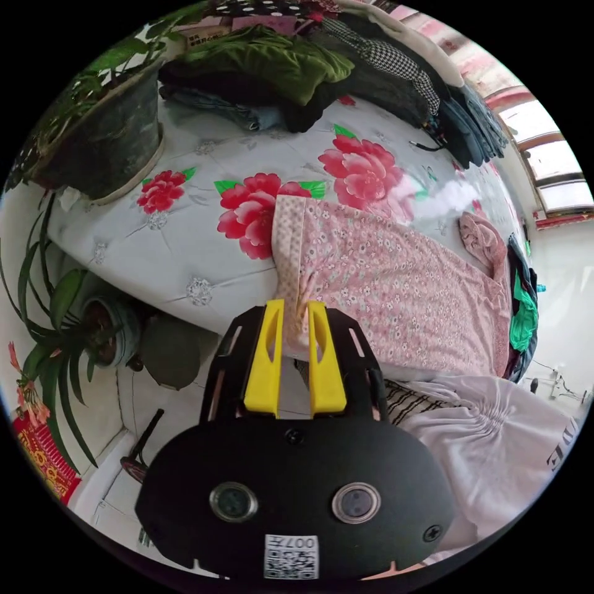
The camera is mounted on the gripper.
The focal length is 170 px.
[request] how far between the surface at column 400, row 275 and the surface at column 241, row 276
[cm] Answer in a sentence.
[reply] The direct distance between the surface at column 400, row 275 and the surface at column 241, row 276 works out to 21.6 cm.
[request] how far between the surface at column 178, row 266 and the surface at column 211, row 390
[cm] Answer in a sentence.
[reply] The direct distance between the surface at column 178, row 266 and the surface at column 211, row 390 works out to 16.8 cm.
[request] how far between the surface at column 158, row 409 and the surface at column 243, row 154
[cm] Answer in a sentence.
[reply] The direct distance between the surface at column 158, row 409 and the surface at column 243, row 154 works out to 144.2 cm.
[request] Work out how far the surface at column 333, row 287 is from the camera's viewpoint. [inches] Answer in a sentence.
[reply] Seen from the camera, the surface at column 333, row 287 lies at a depth of 8.1 in.
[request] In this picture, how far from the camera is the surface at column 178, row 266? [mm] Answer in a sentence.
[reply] Looking through the camera, the surface at column 178, row 266 is about 171 mm away.
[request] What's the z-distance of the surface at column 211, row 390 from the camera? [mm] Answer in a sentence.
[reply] From where the picture was taken, the surface at column 211, row 390 is about 63 mm away.
